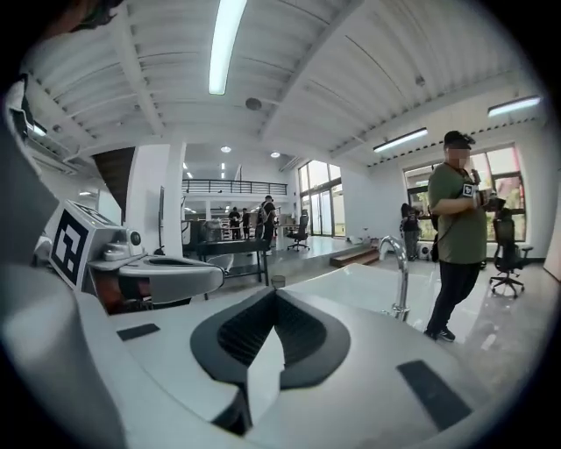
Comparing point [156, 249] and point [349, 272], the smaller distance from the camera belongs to point [349, 272].
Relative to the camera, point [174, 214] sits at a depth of 163 cm.
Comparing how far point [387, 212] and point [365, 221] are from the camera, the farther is point [365, 221].
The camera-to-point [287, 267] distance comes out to 253 cm.
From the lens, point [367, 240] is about 380 cm away.
